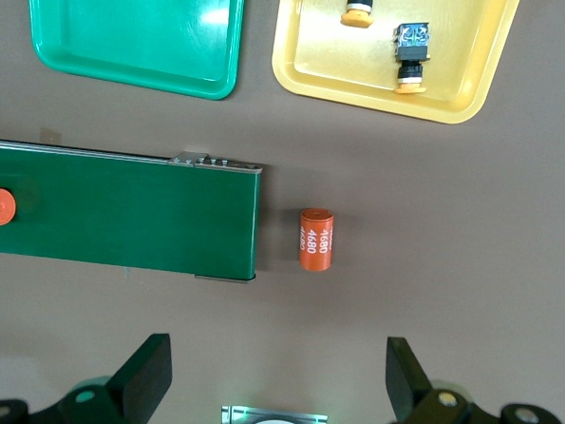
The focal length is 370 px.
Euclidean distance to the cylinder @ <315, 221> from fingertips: 340 mm
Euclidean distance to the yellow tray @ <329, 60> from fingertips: 393 mm
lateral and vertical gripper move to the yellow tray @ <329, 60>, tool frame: 44 mm to the right, 215 mm up
